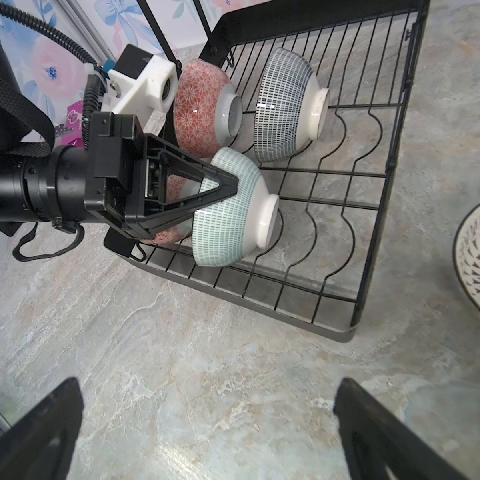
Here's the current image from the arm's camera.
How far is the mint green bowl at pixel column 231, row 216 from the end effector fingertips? around 151 mm
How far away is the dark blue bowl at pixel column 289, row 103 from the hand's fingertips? around 265 mm
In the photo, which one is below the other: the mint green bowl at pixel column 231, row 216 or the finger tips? the finger tips
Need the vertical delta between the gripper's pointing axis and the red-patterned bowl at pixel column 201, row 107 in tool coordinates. up 76 mm
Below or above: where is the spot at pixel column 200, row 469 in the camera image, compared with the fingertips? below
